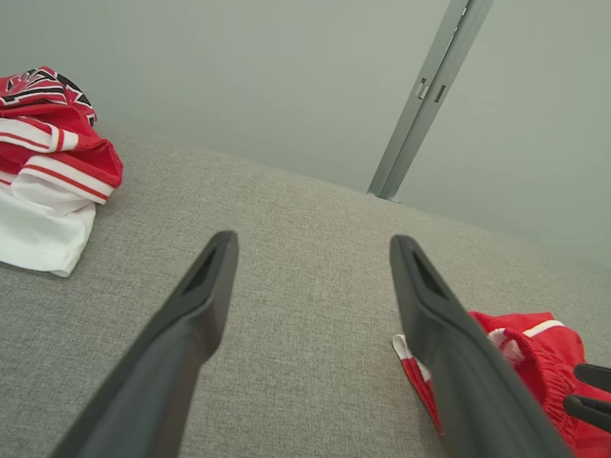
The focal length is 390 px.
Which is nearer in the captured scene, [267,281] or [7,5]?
[267,281]

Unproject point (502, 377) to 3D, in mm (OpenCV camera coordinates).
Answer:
(36, 27, 70)

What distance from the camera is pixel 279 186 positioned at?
44.7 cm

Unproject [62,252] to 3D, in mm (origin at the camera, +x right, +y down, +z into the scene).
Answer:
(-160, 15, 244)

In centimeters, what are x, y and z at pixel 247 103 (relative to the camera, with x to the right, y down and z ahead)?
(-11.2, -24.0, 72.1)

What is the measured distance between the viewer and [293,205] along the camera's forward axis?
0.414 meters

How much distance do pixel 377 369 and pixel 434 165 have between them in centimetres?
66.7

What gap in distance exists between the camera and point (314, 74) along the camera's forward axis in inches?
27.45

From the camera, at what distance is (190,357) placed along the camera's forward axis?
7.7cm

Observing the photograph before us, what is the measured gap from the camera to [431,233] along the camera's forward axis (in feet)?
1.566

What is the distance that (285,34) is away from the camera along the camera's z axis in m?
0.655

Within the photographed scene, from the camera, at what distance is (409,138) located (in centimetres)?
80.4

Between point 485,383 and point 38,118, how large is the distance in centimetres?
36.6

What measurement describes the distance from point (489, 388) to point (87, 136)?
12.13 inches

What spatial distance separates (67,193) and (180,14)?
0.485m

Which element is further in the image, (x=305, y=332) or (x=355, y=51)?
(x=355, y=51)

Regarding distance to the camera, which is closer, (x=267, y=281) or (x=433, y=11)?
(x=267, y=281)

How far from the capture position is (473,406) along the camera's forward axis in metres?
0.067

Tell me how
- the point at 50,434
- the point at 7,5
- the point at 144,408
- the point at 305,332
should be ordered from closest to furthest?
the point at 144,408 → the point at 50,434 → the point at 305,332 → the point at 7,5

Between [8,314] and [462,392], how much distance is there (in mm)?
246

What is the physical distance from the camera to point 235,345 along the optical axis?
0.246 meters

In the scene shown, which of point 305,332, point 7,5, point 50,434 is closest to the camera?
point 50,434

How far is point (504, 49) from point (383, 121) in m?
0.261
